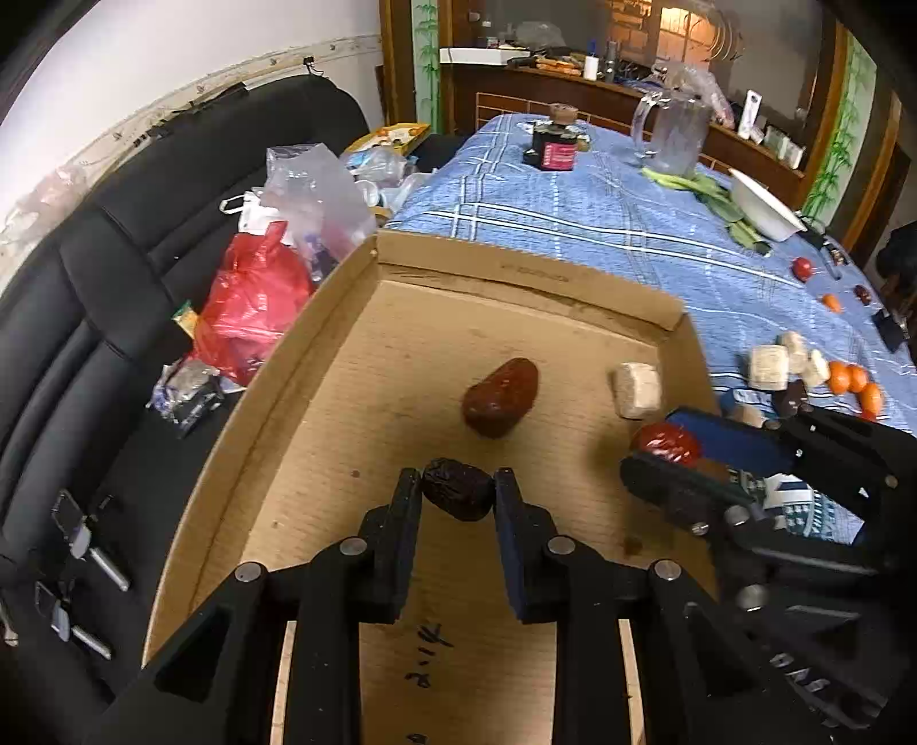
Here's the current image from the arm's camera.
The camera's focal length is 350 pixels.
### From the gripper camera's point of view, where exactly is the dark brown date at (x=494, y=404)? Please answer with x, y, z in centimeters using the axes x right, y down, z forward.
[1.6, 0.8, 15.0]

